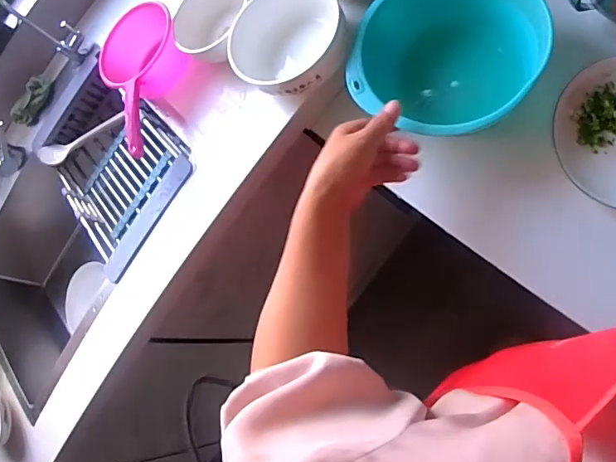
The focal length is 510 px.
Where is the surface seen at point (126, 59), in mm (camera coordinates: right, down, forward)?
(-272, -235, 681)

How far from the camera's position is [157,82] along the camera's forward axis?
715 millimetres

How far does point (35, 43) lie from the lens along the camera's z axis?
0.830 meters

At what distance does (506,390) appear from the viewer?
345 mm

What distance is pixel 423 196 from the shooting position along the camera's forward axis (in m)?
0.590

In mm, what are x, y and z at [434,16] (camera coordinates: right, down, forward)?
(148, -256, 558)

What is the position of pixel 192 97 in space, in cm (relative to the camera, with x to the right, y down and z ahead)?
(-17.0, -18.5, 70.8)

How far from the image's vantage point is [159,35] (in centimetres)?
65.8

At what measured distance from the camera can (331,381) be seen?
38.1cm

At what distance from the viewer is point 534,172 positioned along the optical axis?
536mm

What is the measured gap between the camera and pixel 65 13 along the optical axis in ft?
2.787

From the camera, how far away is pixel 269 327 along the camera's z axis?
0.466m
